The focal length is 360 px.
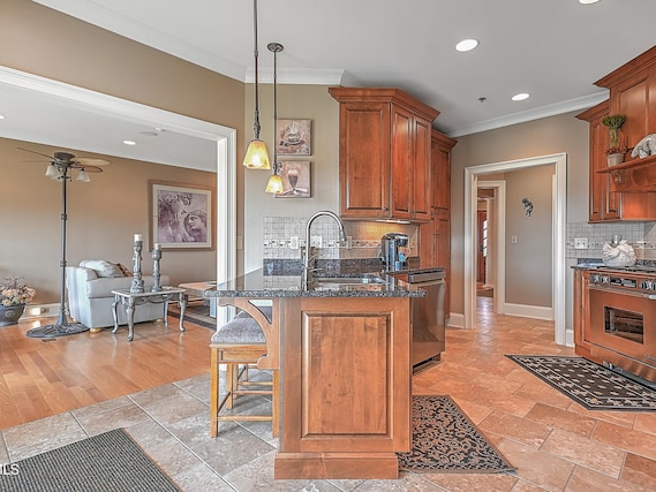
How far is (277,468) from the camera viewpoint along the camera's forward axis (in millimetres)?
1644

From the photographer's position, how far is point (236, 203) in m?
3.18

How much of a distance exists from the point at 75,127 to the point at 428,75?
14.6 feet

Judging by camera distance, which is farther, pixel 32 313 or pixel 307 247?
pixel 32 313

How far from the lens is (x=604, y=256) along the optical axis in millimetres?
3209

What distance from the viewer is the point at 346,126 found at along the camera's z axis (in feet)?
10.7

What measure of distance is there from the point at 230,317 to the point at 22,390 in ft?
5.00

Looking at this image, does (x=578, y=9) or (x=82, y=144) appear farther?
(x=82, y=144)

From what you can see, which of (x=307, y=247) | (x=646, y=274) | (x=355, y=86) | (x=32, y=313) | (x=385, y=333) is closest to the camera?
(x=385, y=333)

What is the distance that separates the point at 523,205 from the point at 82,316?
6306mm

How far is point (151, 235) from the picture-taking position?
21.5 ft

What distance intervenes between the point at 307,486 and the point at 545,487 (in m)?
1.05

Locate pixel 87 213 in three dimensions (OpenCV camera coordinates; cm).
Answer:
(-387, -52, 583)

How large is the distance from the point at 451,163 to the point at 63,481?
4798mm

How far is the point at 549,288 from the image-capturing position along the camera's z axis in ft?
17.0

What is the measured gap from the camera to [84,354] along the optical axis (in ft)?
11.4

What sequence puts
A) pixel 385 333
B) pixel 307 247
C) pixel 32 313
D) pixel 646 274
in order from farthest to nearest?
pixel 32 313
pixel 646 274
pixel 307 247
pixel 385 333

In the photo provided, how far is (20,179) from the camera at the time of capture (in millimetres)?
5172

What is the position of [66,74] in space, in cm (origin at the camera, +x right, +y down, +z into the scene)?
(-164, -108, 227)

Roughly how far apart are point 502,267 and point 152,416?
5169mm

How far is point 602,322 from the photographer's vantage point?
10.2ft

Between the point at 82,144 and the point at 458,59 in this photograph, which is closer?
the point at 458,59

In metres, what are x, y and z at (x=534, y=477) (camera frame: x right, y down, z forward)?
(0.94, 1.06, 1.67)
